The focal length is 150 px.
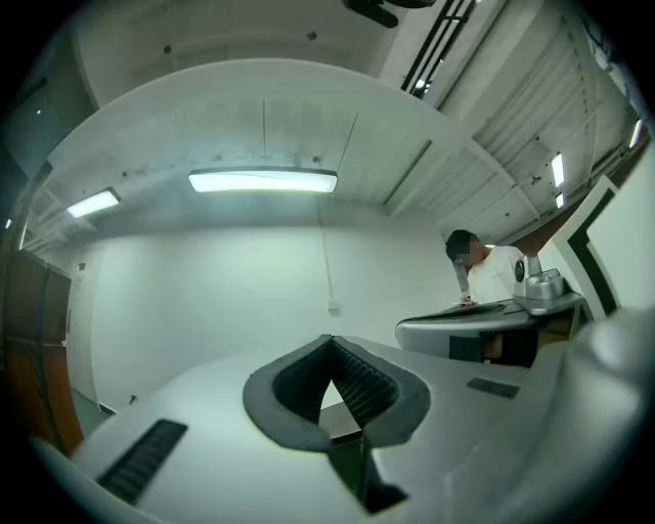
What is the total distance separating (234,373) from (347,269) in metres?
1.374

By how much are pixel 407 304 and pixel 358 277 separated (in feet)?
2.143

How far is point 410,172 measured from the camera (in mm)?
1525

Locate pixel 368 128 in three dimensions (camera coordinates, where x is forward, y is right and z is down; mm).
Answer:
(1059, 336, -1124)

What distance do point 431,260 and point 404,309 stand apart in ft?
2.973

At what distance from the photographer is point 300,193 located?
1.741 metres

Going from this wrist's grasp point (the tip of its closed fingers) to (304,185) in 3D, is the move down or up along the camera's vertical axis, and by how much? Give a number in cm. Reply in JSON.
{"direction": "up", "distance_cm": 65.5}

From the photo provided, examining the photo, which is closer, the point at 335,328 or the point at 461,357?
the point at 461,357

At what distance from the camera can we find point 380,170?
1.514 metres

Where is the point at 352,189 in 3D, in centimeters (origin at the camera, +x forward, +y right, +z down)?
(177.1, 28.1, -85.6)

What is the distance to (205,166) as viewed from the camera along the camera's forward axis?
108.9 centimetres

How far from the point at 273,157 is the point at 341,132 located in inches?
25.02

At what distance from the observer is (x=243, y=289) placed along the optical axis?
4.050 ft

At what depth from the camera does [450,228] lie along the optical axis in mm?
2633

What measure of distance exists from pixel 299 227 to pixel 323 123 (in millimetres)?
1010

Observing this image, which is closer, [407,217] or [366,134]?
[366,134]

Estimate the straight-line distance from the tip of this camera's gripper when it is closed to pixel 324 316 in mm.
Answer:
1292

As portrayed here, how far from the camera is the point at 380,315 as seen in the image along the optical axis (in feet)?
4.746

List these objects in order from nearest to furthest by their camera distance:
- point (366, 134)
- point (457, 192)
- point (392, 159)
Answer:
point (366, 134) → point (392, 159) → point (457, 192)

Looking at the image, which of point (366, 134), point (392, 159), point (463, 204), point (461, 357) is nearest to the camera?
point (461, 357)

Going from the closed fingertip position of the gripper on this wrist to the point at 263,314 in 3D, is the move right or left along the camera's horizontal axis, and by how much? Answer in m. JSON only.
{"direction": "left", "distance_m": 0.561}

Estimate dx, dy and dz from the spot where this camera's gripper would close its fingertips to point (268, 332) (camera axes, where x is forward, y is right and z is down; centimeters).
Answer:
(104.6, -50.9, 54.2)

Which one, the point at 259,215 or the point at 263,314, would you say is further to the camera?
the point at 259,215

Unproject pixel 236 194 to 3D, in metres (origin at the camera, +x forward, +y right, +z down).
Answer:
(1.527, -1.052, -0.742)

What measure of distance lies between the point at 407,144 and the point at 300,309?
186.8 centimetres

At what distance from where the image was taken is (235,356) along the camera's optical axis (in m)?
1.007

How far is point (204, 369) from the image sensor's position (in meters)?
0.884
